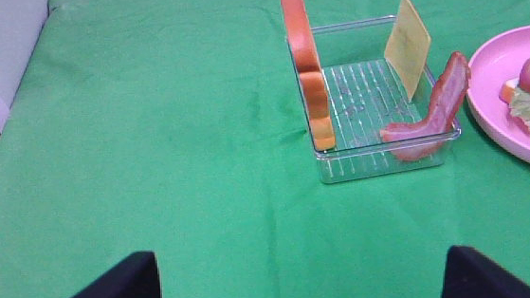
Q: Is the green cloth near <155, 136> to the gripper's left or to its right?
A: Left.
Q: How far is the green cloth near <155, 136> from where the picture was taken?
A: 50.6cm.
